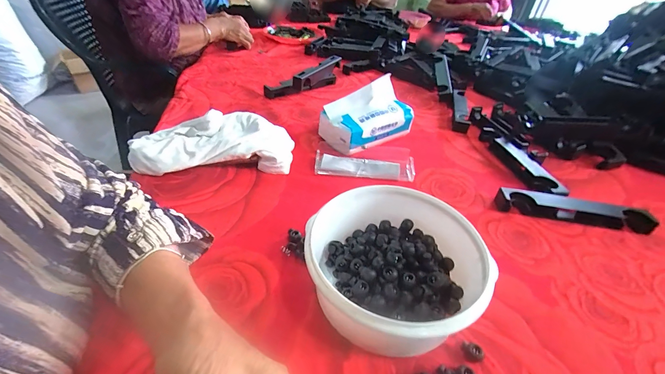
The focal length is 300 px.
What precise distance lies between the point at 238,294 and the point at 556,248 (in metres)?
0.382

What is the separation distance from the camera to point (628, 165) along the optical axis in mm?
528

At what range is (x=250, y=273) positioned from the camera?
324 mm

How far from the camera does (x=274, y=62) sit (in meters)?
0.901

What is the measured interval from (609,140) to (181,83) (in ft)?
2.942

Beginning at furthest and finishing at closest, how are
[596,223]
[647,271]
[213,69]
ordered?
[213,69] > [596,223] > [647,271]

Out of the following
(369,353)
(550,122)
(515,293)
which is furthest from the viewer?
(550,122)

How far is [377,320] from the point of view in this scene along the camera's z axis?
214 mm

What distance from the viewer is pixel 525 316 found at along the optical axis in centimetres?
30.0

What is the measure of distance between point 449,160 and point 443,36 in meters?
0.863

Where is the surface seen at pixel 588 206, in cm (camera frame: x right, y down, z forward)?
(34.4, 2.6, 40.0)

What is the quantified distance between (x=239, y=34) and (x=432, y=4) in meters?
1.199

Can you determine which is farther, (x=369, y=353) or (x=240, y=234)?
(x=240, y=234)

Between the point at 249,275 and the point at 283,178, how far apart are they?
6.87 inches

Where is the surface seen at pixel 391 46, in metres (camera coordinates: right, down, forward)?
(0.180, -0.426, 0.902)

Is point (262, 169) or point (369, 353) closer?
point (369, 353)

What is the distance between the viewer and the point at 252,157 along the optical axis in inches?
18.16

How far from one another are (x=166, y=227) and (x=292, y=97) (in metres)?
0.476

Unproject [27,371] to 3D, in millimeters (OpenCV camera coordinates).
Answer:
(-195, 118, 190)

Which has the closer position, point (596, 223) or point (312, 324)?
point (312, 324)

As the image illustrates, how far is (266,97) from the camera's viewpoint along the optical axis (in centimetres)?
69.0

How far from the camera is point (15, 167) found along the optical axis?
0.644 feet

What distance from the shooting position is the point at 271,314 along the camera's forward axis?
0.960 ft
